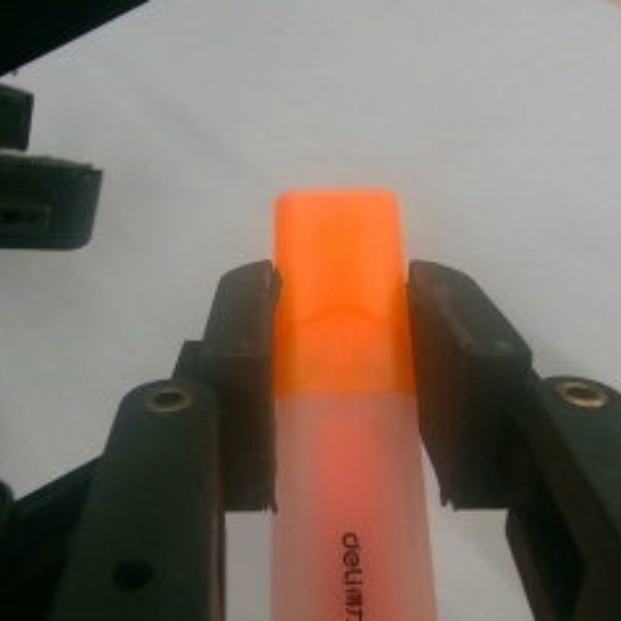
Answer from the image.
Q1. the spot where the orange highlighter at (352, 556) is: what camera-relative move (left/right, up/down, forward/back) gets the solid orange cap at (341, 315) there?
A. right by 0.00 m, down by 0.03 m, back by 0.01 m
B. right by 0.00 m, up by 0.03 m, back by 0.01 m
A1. A. right by 0.00 m, down by 0.03 m, back by 0.01 m

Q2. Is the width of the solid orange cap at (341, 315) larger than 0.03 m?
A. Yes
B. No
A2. B. No

